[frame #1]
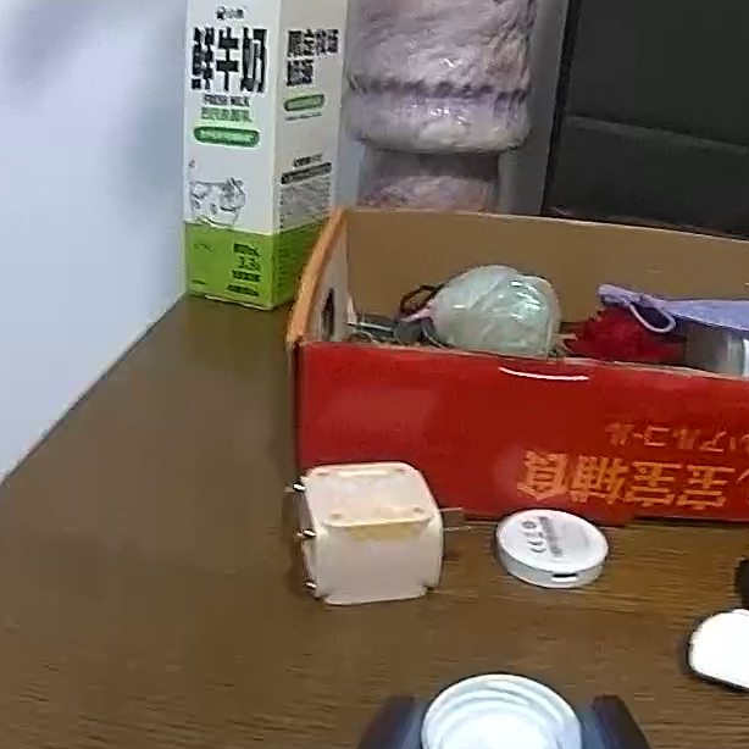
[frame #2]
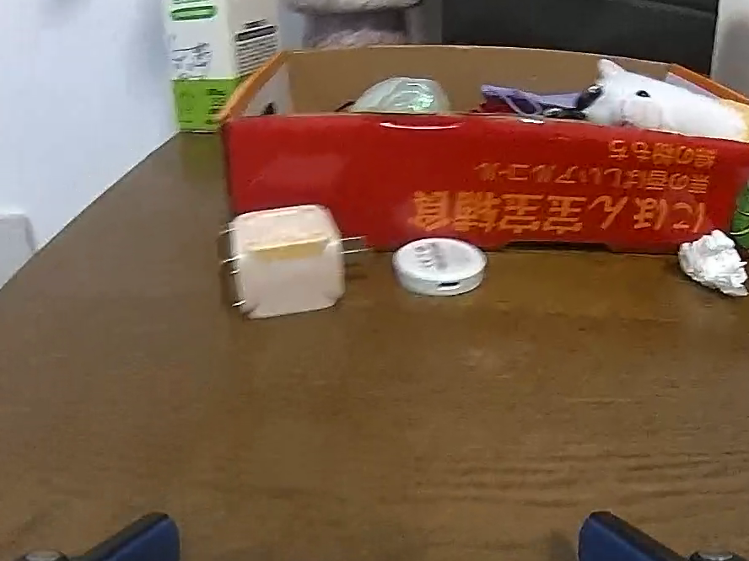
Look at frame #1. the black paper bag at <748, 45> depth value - 0.526 m
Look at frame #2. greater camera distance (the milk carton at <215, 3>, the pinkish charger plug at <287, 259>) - The milk carton
